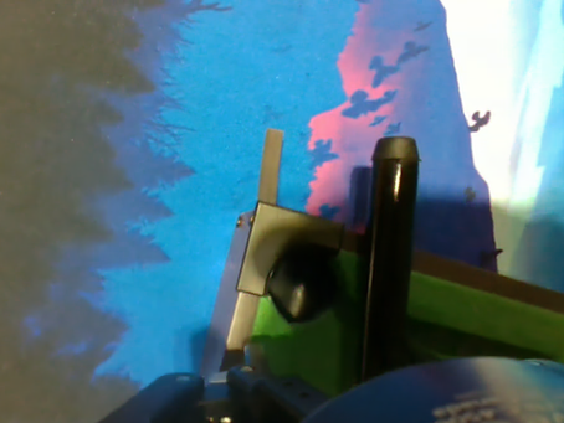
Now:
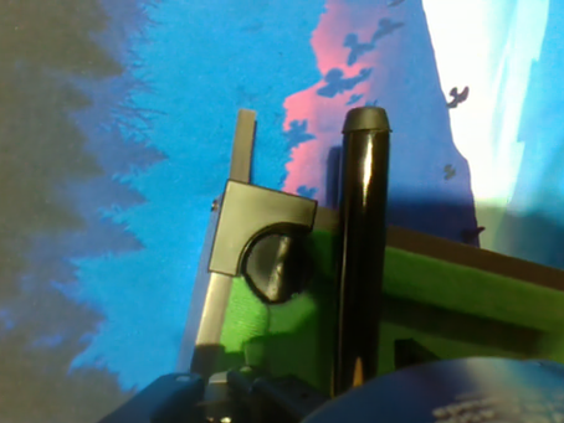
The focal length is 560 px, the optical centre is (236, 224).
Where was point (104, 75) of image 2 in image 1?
[136, 91]
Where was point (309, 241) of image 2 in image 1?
[336, 263]
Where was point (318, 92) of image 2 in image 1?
[343, 113]
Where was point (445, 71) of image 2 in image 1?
[467, 95]
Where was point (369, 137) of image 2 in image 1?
[398, 165]
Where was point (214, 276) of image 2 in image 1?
[241, 295]
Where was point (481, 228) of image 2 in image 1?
[499, 250]
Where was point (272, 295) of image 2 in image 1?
[296, 313]
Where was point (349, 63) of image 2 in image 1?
[374, 86]
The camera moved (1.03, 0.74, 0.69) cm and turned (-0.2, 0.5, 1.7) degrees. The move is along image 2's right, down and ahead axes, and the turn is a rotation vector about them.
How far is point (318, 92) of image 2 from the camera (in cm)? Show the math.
Match in image 1: (343, 113)
Lens distortion: small
Without the rotation = (343, 113) rotated by (0.2, -0.5, -1.7) degrees = (335, 108)
Shift in x = 335 - 318 = 17 px
Pixels from centre = 335 - 236 = 99 px
Depth = (focal length * move right - pixels from centre * move ahead) / shift = (560 * 1.03 - 99 * 0.69) / 17 = (576.8 - 68.31) / 17 = 508.49 / 17 = 29.9 cm
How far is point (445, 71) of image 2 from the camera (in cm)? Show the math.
Match in image 1: (467, 95)
Lens distortion: small
Without the rotation = (467, 95) rotated by (0.2, -0.5, -1.7) degrees = (458, 87)
Shift in y = 87 - 71 = 16 px
Pixels from centre = 87 - 224 = -137 px
Depth = (focal length * move down - pixels from centre * move ahead) / shift = (560 * 0.74 - (-137) * 0.69) / 16 = (414.4 - (-94.53)) / 16 = 508.93 / 16 = 31.8 cm
